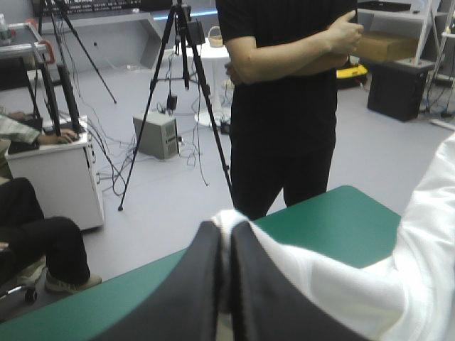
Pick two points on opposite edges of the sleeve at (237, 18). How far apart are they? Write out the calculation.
Physical size: about 9.8 cm
Endpoints: (219, 21), (252, 16)
Apparent size = sqrt((252 - 219)^2 + (21 - 16)^2) = 33 px
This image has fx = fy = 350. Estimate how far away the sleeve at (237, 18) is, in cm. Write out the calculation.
Depth = focal length * physical size / apparent size = 350 * 9.8 / 33 = 103.9 cm
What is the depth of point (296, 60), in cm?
96.8
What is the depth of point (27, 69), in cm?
304.8
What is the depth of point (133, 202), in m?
2.627
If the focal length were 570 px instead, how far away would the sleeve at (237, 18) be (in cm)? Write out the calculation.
Depth = focal length * physical size / apparent size = 570 * 9.8 / 33 = 169.3 cm
